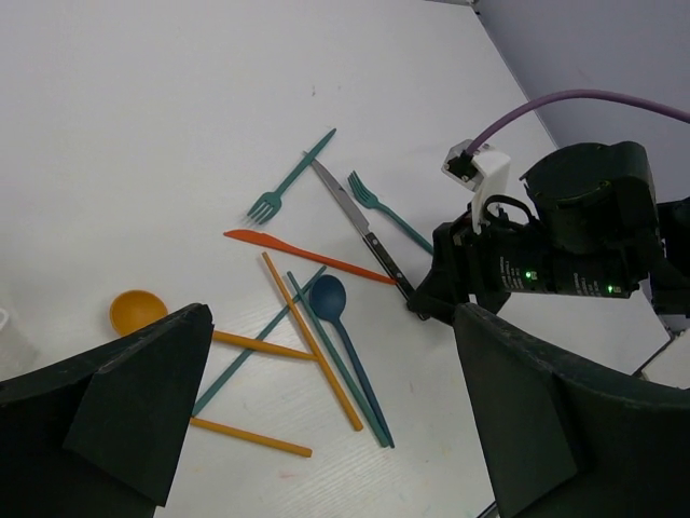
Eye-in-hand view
**Question:** If this image were mirrored left-to-right, would the teal fork located at (364,196) then be to the left or right of the orange knife located at (250,236)?
A) left
B) right
**Answer:** A

**Question:** If you're looking at the orange knife located at (250,236) in the image and want to look at the teal fork located at (364,196) next, which way do you shift your gaze, left or right?
A) right
B) left
**Answer:** A

